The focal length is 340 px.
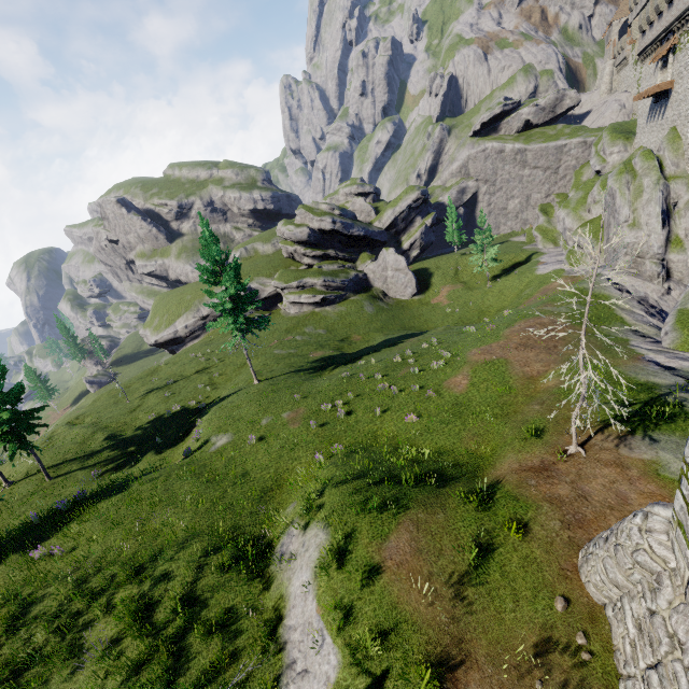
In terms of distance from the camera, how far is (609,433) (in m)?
13.5

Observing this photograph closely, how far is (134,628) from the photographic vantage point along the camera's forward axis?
12.6 m

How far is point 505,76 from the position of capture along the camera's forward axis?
3081 inches

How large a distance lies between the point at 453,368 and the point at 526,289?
25.9 m

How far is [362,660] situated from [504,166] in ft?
250

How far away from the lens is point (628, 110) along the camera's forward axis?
5734 cm

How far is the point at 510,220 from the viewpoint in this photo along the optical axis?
6856cm

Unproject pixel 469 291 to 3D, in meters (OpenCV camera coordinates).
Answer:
(19.32, -8.21, 53.06)

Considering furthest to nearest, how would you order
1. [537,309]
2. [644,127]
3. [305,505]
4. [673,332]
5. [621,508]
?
[644,127] → [537,309] → [673,332] → [305,505] → [621,508]

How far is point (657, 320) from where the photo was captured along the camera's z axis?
2478 centimetres

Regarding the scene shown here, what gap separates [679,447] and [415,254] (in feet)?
186

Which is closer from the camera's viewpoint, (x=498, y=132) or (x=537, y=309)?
(x=537, y=309)

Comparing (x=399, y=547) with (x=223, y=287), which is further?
(x=223, y=287)

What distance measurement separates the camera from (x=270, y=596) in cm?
1244

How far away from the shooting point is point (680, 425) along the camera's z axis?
13.0 meters

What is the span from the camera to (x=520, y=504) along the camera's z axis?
11.6 meters

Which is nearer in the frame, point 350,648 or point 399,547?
point 350,648

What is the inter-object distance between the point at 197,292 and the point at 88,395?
32.0m

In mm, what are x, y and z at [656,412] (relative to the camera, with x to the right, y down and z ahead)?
(12666, 2778, 14000)

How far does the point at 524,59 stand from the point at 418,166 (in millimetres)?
33122

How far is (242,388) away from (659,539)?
30322 mm

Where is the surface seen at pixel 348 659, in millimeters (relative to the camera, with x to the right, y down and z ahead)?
(98, 8205, 8977)

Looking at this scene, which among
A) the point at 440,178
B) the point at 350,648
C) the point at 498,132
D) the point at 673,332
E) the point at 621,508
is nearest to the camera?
the point at 350,648
